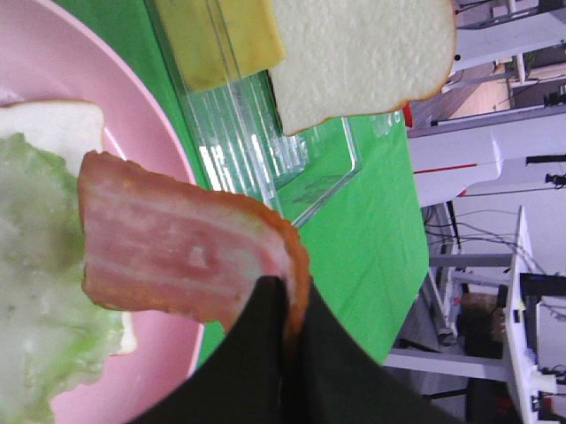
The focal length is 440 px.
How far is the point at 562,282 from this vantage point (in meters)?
1.76

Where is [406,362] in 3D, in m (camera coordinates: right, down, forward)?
(0.495, 0.673, 1.739)

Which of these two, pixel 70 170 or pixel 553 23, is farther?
pixel 553 23

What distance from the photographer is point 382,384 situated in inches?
2.72

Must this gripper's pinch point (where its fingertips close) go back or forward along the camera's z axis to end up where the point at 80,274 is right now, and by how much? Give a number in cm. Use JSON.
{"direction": "forward", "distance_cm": 4.1}

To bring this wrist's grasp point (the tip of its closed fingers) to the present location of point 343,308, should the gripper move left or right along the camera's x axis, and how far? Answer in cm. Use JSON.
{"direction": "right", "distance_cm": 5.8}

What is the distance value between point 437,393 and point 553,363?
110.8 centimetres

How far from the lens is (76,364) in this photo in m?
0.16

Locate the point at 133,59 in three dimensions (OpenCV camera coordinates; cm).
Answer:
(-7.8, -7.1, 23.3)

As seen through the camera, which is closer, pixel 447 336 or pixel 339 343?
pixel 339 343

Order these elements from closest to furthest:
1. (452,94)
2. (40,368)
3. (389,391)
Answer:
(389,391), (40,368), (452,94)

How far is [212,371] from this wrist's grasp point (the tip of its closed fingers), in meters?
0.05

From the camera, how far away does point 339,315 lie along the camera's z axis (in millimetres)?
399

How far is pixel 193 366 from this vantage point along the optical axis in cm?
20.4

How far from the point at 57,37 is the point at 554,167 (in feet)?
11.07

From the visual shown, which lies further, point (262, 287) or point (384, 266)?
point (384, 266)

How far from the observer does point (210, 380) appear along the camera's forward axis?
0.07m

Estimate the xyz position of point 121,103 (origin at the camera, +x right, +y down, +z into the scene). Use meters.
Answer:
(-0.070, -0.039, 0.194)

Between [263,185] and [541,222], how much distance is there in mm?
3370

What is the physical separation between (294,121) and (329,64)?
5.0 cm

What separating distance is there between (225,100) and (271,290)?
16.1cm

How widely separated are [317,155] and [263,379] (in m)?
0.32

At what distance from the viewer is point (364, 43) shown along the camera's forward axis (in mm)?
298

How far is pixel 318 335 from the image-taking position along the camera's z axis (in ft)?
0.28

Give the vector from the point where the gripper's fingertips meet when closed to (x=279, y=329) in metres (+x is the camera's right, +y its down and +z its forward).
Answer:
(0.000, -0.003, -0.028)

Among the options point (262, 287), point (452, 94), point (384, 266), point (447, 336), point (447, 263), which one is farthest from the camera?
point (452, 94)

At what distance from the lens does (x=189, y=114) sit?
0.858 feet
